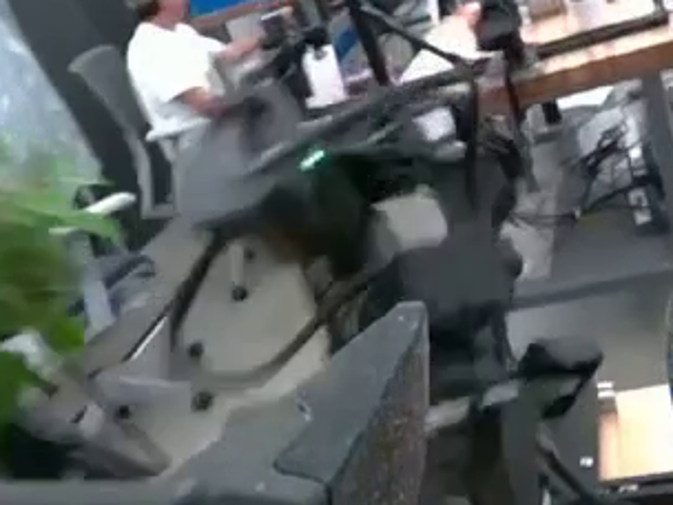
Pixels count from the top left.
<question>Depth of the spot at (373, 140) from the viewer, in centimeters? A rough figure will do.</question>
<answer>32cm</answer>
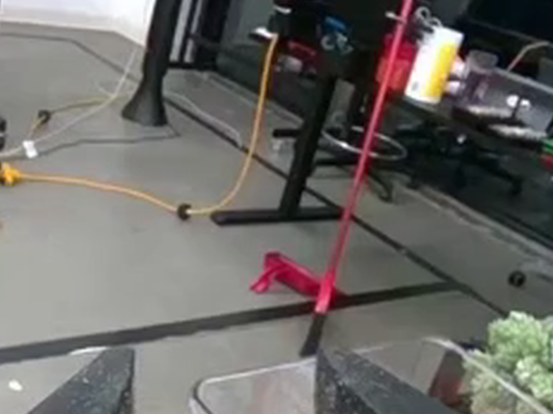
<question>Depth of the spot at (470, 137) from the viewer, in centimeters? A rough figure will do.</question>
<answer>234cm</answer>
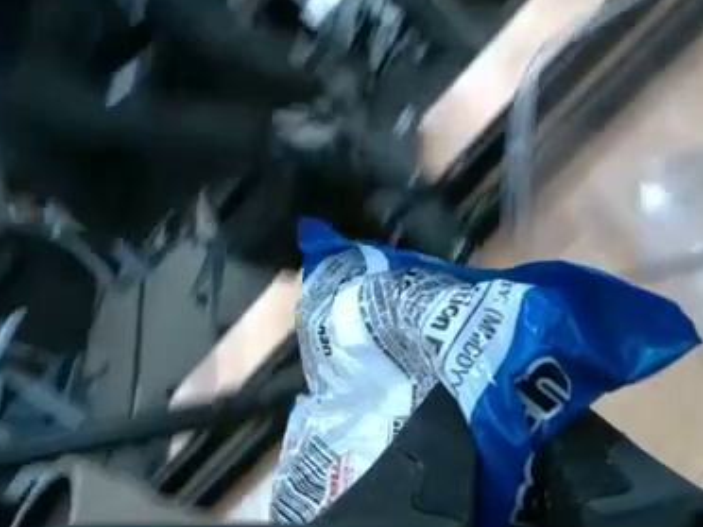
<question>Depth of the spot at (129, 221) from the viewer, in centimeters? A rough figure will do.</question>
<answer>21cm</answer>
